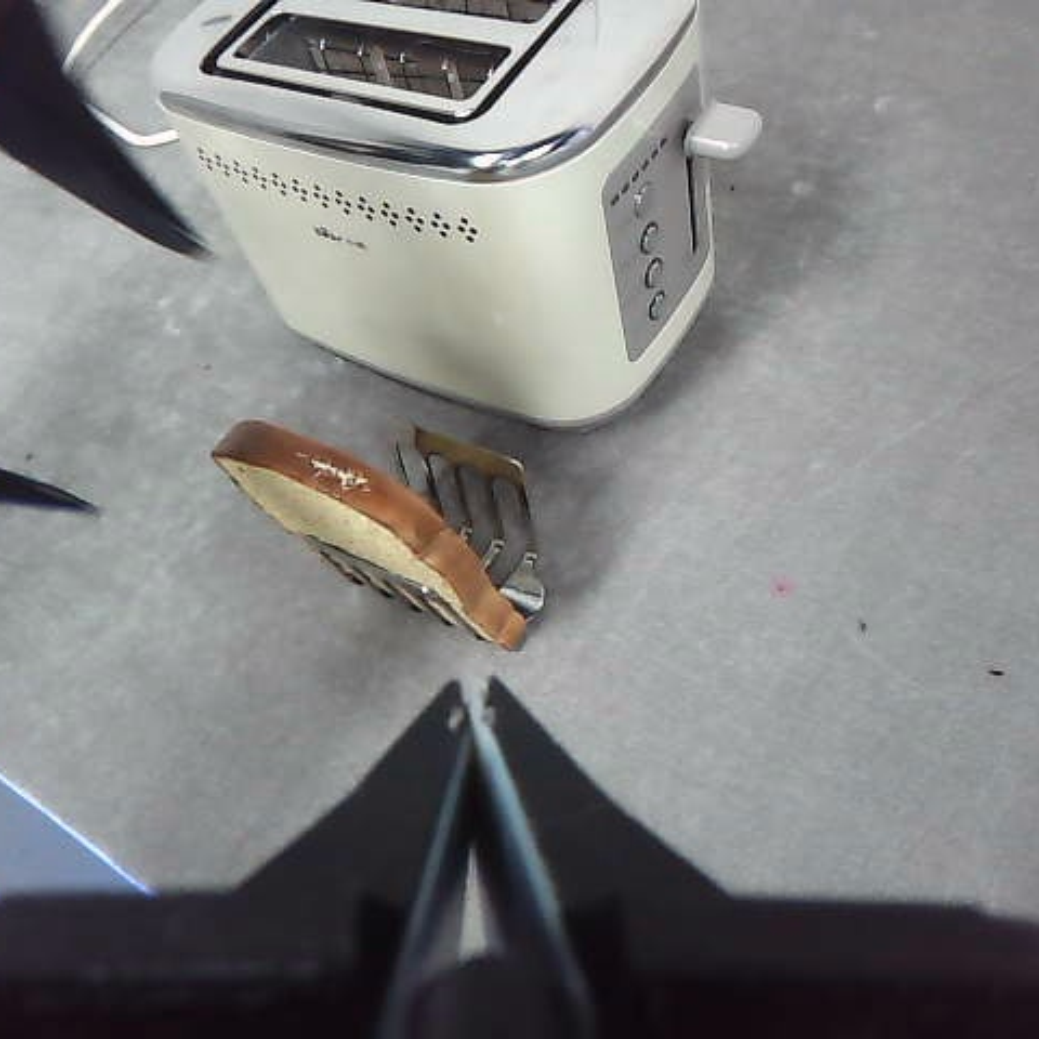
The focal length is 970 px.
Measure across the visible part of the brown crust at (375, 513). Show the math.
Real size ≈ 13.3 cm
Opposite edges: (238, 424), (508, 600)
Size in the image = sqrt((508 - 238)^2 + (600 - 424)^2) = 322 px
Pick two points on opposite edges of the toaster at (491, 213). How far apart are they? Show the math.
Real size ≈ 24.2 cm
Opposite edges: (224, 213), (708, 213)
Size in the image = 708 - 224 = 484 px
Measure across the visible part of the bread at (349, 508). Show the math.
Real size ≈ 12.1 cm
Opposite edges: (223, 438), (496, 589)
Size in the image = sqrt((496 - 223)^2 + (589 - 438)^2) = 312 px
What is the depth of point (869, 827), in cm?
37.5
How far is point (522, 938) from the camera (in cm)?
9.1
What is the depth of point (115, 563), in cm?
54.0
